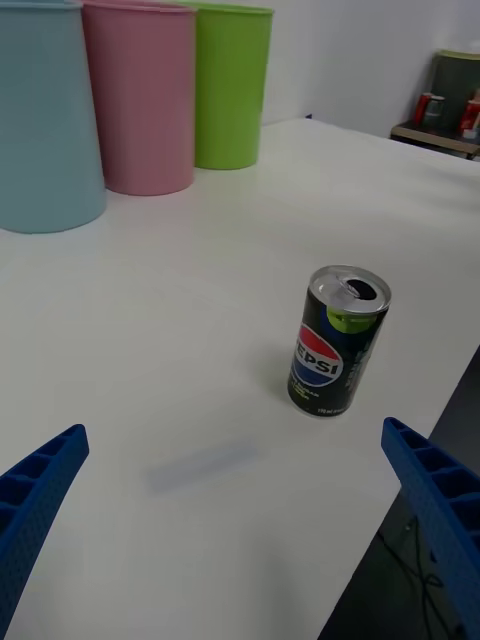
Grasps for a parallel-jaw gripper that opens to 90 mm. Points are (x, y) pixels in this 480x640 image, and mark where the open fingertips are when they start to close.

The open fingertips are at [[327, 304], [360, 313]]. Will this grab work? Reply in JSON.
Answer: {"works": false, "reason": "too_narrow"}

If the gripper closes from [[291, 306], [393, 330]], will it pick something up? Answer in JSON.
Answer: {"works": true}

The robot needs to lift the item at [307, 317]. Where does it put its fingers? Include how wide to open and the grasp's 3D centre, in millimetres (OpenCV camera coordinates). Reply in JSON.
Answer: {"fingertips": [[288, 307], [395, 337]], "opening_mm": 74, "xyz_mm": [70, 0, 271]}

